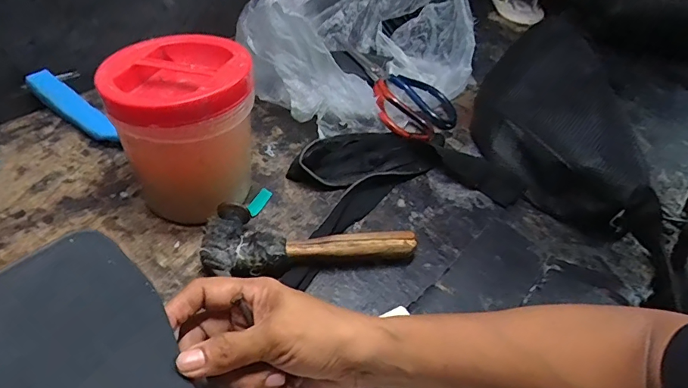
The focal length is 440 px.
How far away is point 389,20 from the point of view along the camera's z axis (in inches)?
24.82

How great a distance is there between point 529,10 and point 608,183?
1.639ft

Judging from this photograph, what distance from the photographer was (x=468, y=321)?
0.301 m

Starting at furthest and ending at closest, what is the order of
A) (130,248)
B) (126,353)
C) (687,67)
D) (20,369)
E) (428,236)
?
(687,67), (428,236), (130,248), (126,353), (20,369)

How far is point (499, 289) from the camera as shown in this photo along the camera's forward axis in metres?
0.410

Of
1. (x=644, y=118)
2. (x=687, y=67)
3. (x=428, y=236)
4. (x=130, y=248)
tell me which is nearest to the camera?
(x=130, y=248)

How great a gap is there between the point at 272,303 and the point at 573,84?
0.432 meters

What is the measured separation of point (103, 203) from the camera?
43.3 centimetres

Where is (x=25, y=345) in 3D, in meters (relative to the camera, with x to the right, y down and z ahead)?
(-0.153, 0.073, 0.207)

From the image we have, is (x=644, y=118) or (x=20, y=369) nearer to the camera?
(x=20, y=369)

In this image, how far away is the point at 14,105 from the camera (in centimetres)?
52.9

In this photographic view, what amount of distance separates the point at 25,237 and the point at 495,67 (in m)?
0.537

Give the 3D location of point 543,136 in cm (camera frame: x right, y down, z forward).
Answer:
(21.5, -6.2, 48.4)

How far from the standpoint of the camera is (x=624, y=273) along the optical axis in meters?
0.440

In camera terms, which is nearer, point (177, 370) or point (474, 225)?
point (177, 370)

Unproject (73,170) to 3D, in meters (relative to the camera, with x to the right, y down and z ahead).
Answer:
(-0.283, -0.024, 0.455)

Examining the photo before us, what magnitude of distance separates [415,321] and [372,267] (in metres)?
0.123

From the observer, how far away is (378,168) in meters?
0.493

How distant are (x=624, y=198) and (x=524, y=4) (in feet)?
1.707

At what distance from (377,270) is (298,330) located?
0.167 meters

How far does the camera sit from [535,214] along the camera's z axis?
1.587 ft

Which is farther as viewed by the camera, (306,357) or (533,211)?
(533,211)

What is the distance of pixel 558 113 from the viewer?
49.2 centimetres
